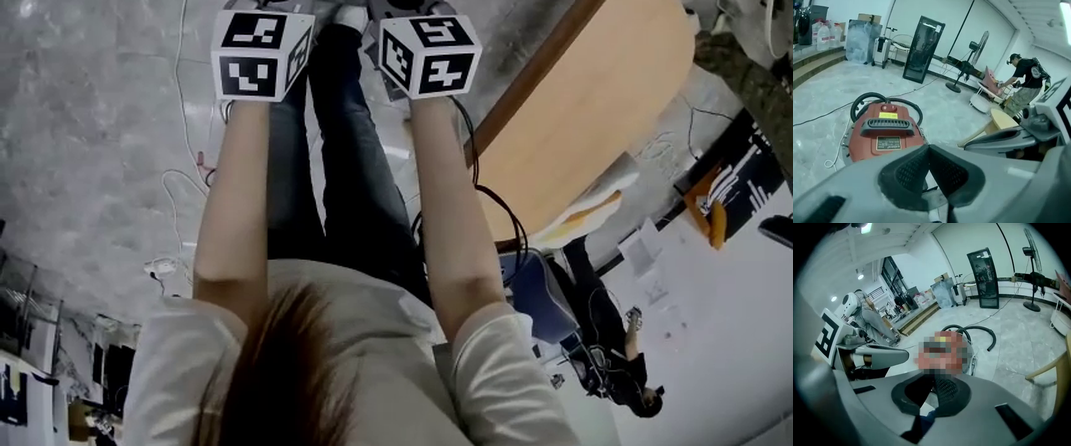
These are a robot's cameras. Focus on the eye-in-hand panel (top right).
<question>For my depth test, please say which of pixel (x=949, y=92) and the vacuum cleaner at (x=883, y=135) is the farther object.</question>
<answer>pixel (x=949, y=92)</answer>
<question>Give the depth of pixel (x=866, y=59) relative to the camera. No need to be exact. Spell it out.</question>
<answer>one hundred twenty-six centimetres</answer>
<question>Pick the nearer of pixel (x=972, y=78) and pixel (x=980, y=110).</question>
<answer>pixel (x=980, y=110)</answer>
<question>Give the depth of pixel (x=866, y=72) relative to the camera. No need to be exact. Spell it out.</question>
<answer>one hundred sixteen centimetres</answer>
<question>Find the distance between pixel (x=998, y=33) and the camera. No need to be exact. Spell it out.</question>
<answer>one hundred seventy-one centimetres</answer>
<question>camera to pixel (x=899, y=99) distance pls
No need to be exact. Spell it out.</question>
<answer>ninety-eight centimetres</answer>
